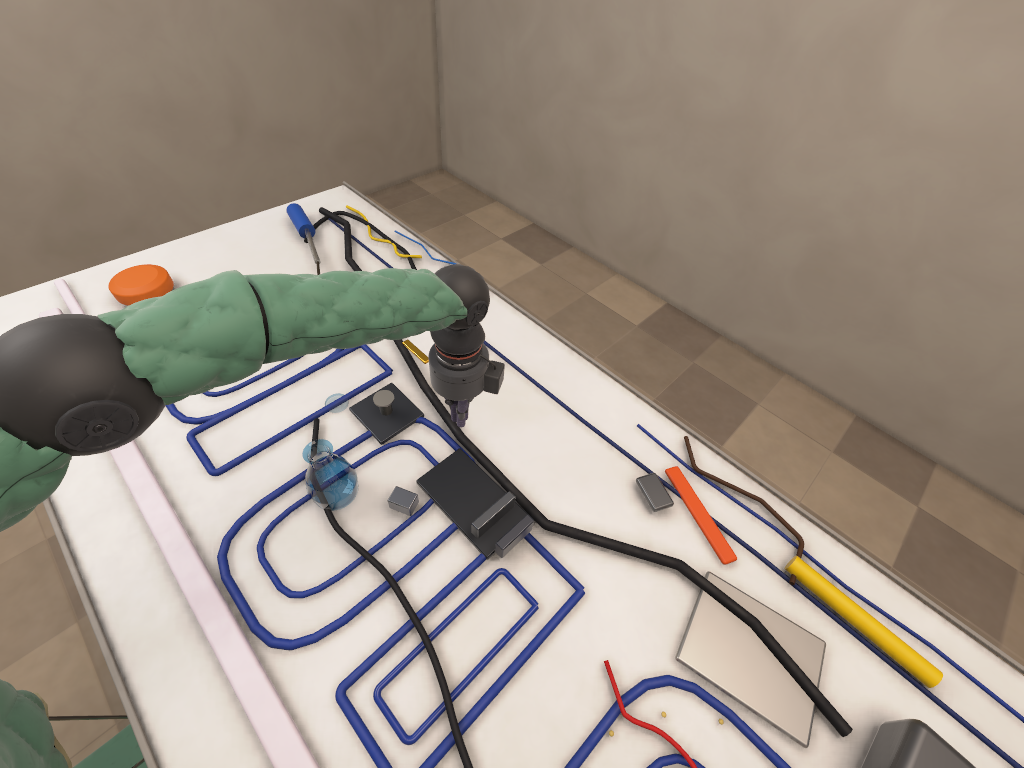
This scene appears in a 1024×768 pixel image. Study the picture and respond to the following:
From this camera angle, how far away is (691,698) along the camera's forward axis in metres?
0.755

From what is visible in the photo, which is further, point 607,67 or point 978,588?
point 607,67

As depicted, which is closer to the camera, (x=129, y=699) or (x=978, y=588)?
(x=129, y=699)

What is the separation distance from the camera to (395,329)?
0.463 metres

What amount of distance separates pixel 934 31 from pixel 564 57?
147.2 cm

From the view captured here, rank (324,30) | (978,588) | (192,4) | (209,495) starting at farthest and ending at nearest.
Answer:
(324,30) → (192,4) → (978,588) → (209,495)

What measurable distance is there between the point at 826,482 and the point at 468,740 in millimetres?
1834

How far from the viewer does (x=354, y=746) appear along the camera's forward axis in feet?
2.249

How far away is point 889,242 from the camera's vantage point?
1.740 meters

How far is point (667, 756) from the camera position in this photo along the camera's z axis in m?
0.699

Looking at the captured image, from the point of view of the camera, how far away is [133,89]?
2.013m

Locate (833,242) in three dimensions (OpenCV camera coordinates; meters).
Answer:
(1.306, -0.575, 1.872)

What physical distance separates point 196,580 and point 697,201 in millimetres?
2329

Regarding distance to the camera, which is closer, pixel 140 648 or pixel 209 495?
pixel 140 648

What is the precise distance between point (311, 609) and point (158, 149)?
245.1 centimetres

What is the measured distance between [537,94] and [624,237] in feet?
2.983

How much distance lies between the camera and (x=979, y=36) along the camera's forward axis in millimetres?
1343

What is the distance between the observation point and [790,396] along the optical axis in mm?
2209

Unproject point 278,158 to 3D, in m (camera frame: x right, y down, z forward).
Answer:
(-1.316, -1.271, 2.597)

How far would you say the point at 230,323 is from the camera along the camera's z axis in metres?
0.346

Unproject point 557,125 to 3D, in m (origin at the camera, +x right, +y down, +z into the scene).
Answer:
(0.250, -1.420, 2.532)

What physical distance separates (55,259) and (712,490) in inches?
115.87

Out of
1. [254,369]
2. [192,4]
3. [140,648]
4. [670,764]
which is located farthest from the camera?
[192,4]
